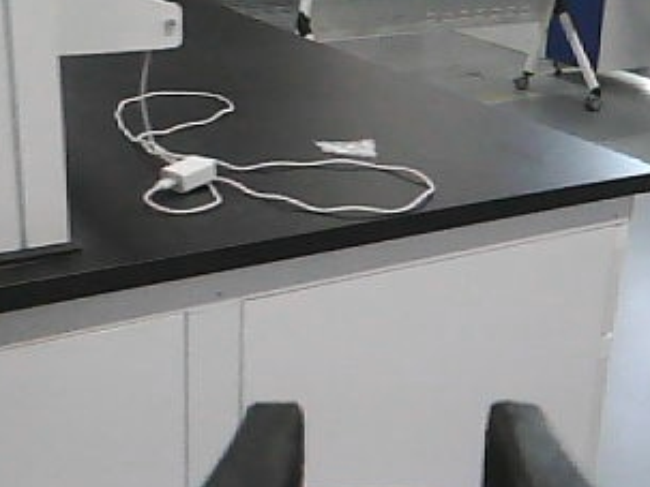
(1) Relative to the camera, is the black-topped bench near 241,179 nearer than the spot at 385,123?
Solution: Yep.
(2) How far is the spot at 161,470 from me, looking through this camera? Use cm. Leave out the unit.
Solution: 105.0
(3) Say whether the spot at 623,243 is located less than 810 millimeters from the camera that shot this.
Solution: Nope.
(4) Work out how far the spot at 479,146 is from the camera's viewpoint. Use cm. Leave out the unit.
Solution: 133.1
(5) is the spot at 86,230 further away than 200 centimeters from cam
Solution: Nope.
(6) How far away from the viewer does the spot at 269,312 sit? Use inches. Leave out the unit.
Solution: 41.2
